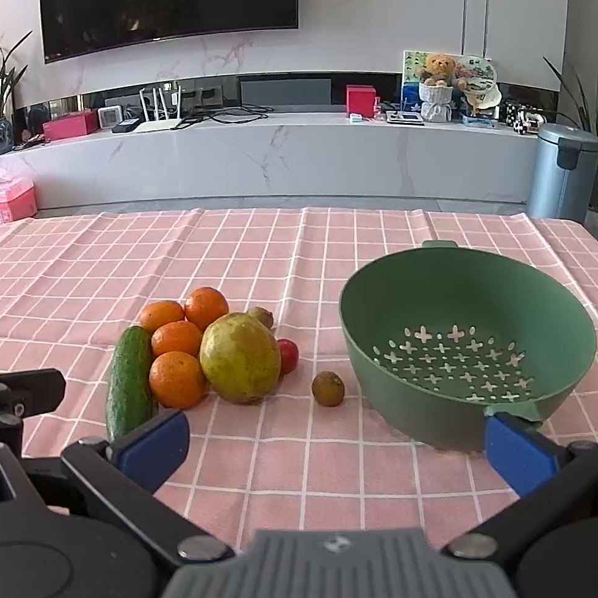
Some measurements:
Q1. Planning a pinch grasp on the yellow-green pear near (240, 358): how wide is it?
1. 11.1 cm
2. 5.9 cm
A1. 2. 5.9 cm

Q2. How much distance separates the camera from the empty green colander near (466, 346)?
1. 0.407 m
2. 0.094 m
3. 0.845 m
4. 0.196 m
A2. 1. 0.407 m

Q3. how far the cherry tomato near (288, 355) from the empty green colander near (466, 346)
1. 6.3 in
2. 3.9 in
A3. 1. 6.3 in

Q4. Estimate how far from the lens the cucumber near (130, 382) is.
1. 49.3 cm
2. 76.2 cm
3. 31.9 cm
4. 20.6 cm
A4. 3. 31.9 cm

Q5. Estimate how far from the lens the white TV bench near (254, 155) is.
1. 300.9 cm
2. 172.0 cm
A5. 2. 172.0 cm

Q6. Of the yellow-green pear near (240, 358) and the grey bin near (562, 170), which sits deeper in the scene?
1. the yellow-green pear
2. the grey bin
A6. 2. the grey bin

